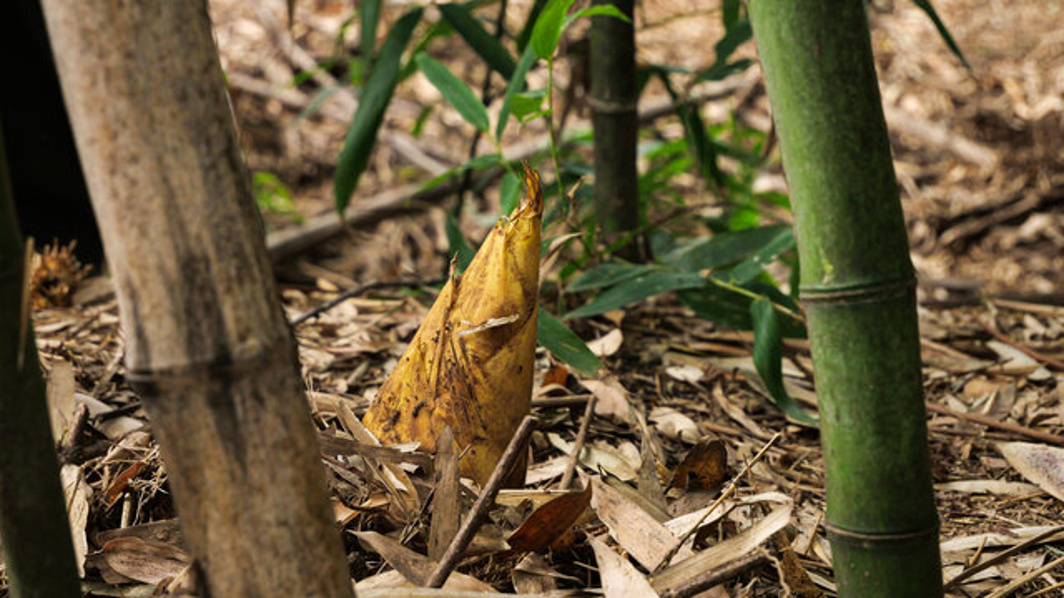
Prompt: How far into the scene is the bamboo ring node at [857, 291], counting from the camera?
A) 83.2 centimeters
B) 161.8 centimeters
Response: A)

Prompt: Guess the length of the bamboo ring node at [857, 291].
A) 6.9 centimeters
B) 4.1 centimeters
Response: A)

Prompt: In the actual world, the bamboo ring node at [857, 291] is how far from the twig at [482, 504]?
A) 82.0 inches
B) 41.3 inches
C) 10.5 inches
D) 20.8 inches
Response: C)

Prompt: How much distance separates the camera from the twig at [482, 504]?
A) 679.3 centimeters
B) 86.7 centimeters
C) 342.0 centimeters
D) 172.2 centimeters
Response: B)

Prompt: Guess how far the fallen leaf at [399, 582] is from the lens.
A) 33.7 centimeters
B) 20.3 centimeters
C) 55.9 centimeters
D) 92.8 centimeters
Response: D)

